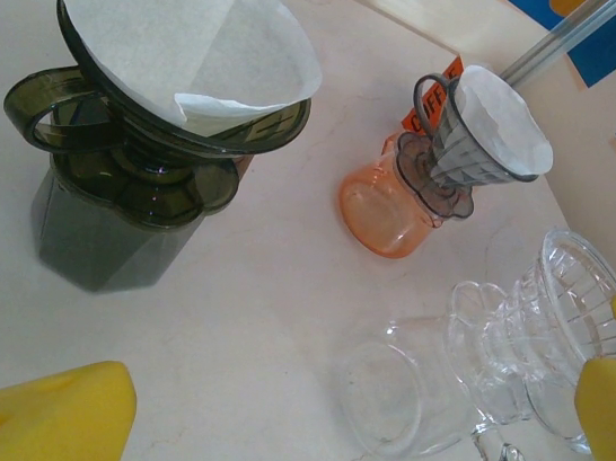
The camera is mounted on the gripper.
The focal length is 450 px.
Q1. How far apart are the fingertips and the white paper coffee filter seen at (192,37) in millimetres?
A1. 179 millimetres

